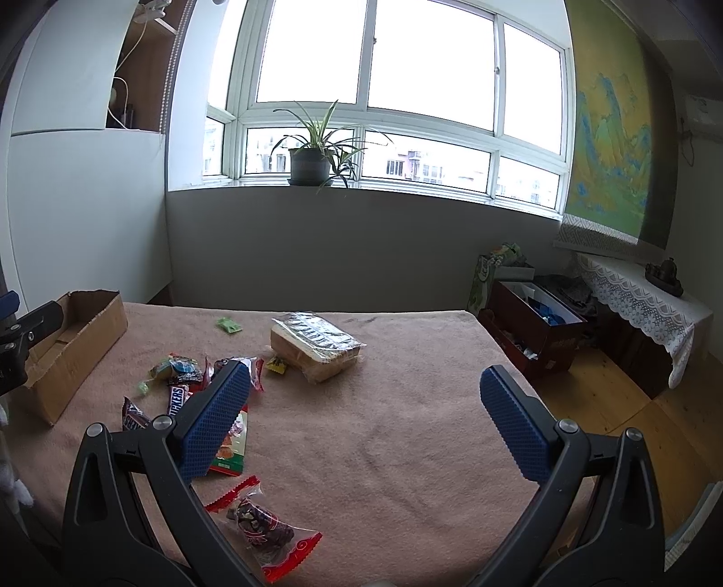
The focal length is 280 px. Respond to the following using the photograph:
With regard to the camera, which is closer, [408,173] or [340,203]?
[340,203]

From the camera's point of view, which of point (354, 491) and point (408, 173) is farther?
point (408, 173)

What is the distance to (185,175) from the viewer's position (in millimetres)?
846

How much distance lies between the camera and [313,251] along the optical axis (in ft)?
2.891

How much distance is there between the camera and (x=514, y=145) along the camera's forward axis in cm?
151.8

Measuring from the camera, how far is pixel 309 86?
128.9 cm

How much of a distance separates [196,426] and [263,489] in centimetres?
18.0

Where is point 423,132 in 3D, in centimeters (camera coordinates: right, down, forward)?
(36.1, -91.5, 145.6)

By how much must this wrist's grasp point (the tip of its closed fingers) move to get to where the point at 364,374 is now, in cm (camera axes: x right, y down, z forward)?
(0.1, 7.7, 21.6)

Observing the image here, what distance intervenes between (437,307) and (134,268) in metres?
1.042

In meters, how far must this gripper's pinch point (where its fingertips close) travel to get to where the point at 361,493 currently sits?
0.152

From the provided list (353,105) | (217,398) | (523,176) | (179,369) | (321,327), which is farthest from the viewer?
(523,176)

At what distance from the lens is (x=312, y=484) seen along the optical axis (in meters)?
0.193

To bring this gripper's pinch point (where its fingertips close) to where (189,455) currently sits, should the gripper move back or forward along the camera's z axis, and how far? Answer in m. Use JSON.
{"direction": "back", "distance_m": 0.073}

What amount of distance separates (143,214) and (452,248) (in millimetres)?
1028

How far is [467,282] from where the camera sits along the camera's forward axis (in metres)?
0.998

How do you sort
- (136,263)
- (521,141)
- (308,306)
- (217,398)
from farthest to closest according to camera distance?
(521,141) → (308,306) → (136,263) → (217,398)

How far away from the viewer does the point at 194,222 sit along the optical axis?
0.791 meters

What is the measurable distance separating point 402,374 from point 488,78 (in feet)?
6.477

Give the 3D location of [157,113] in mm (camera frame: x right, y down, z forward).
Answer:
(-680, -569, 595)

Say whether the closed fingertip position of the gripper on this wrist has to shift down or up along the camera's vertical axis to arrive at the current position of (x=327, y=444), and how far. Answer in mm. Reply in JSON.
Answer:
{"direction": "down", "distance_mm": 117}

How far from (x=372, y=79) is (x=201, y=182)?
1123 mm

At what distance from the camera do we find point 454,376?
1.143 ft

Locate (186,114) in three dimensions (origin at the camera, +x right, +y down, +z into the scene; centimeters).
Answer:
(-65.4, -63.3, 73.3)

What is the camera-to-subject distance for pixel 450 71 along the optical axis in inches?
52.11

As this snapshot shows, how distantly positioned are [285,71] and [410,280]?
4.602 ft

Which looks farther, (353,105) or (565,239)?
(353,105)
